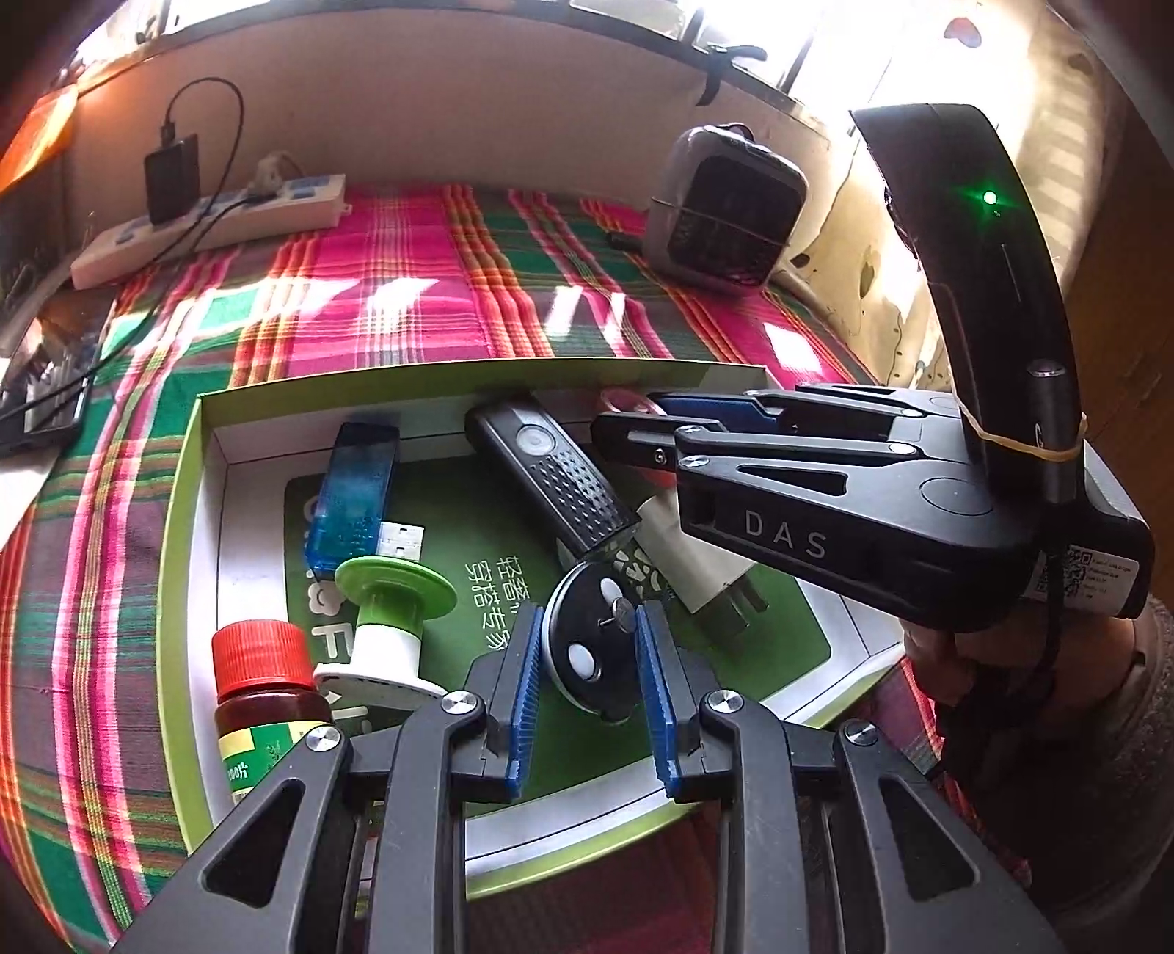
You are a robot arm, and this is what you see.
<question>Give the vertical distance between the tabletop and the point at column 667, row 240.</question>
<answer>3.2 centimeters</answer>
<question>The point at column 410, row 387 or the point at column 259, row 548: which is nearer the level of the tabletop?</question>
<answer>The point at column 259, row 548</answer>
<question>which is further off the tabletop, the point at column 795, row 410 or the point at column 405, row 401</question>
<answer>The point at column 795, row 410</answer>
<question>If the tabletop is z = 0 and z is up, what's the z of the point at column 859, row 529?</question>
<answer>8.7 centimeters</answer>
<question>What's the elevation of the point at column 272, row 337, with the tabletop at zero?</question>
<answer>0.0 centimeters</answer>
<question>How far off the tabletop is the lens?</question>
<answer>13.1 centimeters</answer>
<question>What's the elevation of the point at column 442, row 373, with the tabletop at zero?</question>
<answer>3.2 centimeters</answer>
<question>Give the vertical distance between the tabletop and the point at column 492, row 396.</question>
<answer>2.2 centimeters</answer>
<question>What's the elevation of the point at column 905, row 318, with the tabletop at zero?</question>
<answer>4.8 centimeters</answer>
